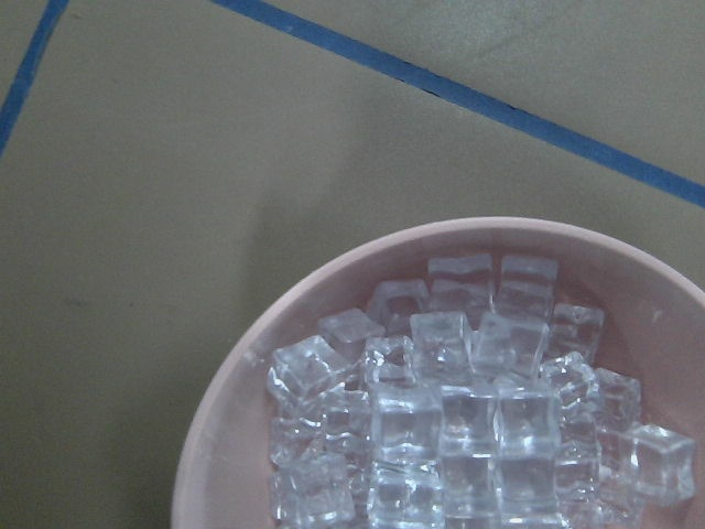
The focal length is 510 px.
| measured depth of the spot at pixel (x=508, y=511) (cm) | 19.4 |
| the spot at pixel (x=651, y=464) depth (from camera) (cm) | 19.9 |
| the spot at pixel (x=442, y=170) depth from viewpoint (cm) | 25.4 |
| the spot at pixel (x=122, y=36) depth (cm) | 25.6 |
